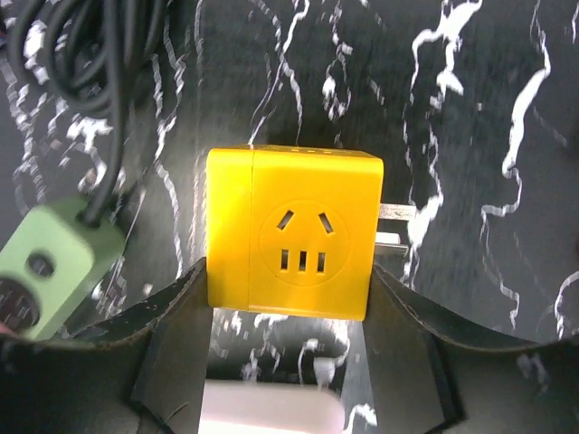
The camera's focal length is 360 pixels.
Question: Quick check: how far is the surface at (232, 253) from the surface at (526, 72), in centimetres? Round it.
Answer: It comes to 16 cm.

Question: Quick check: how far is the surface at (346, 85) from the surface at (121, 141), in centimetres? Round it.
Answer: It comes to 12 cm.

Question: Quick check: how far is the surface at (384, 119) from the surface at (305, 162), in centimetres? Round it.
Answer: It comes to 8 cm.

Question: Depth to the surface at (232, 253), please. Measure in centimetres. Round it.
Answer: 12 cm from the camera.

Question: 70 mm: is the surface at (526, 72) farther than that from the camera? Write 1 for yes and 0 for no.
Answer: 1

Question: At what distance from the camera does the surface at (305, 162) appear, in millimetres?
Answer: 114 mm.

